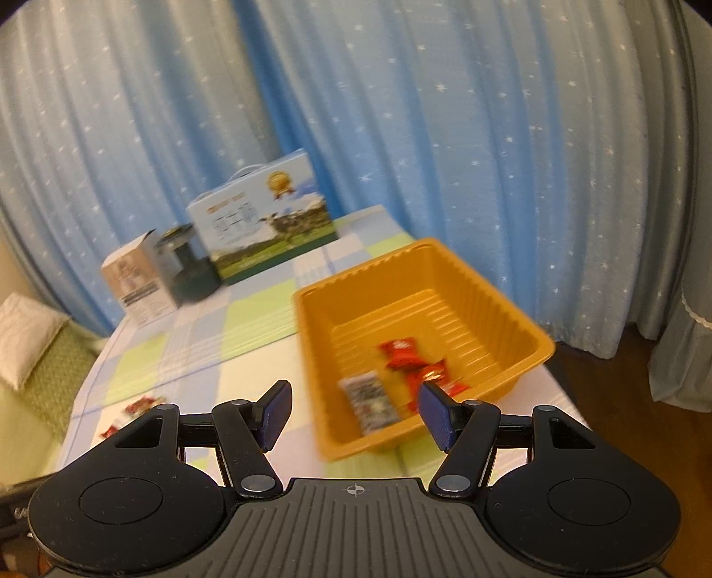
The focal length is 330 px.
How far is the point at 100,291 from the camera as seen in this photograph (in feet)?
3.741

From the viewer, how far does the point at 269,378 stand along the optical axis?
428 millimetres

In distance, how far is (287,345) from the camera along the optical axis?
18.69 inches

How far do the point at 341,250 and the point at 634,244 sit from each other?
86.3 cm

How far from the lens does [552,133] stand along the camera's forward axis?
706 millimetres

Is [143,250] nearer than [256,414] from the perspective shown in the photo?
No

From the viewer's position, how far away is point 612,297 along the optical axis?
0.869 m

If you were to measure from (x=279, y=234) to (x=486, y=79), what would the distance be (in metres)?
0.634

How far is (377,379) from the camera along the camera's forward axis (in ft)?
1.137

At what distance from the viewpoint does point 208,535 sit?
0.041m

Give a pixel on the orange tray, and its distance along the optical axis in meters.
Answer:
(495,296), 0.317 meters

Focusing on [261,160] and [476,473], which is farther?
[261,160]

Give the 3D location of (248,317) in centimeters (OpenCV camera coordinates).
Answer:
(-18.6, 1.7, 56.6)

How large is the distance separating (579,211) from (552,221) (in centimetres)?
9.7

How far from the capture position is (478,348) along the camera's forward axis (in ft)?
1.170

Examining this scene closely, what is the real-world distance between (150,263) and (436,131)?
2.427 feet

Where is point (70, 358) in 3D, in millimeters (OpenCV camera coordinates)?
(-1165, 206, 991)

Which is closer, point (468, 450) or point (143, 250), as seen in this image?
point (468, 450)
